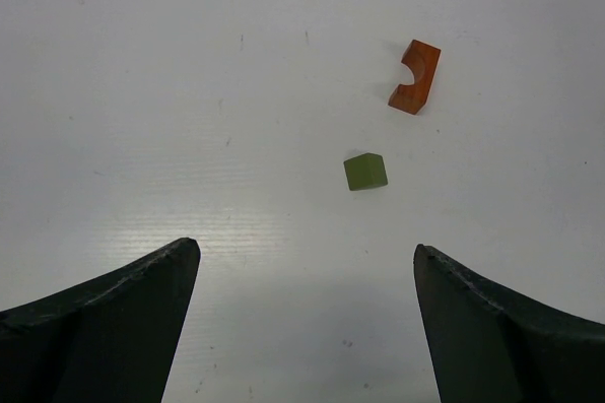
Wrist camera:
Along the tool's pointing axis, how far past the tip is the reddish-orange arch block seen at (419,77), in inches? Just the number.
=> 10.2
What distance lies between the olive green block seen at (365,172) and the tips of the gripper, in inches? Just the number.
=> 9.0
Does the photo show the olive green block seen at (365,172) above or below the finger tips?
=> Above
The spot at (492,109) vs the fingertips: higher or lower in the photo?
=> Higher
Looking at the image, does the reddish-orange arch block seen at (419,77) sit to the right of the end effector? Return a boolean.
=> True
